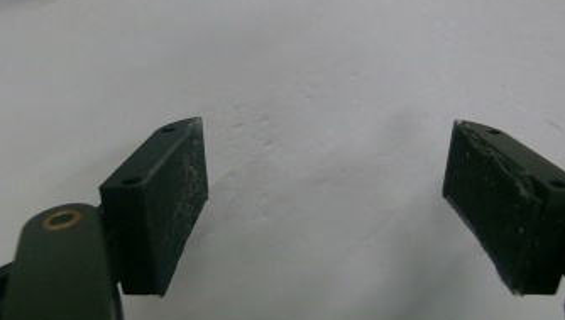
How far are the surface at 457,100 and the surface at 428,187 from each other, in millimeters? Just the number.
34
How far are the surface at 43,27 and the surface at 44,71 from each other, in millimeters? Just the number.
19
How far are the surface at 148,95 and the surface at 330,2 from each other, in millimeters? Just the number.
77
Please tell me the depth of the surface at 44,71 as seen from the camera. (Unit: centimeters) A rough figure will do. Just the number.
13
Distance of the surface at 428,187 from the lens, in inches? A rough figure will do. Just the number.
4
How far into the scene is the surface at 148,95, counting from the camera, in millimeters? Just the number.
130
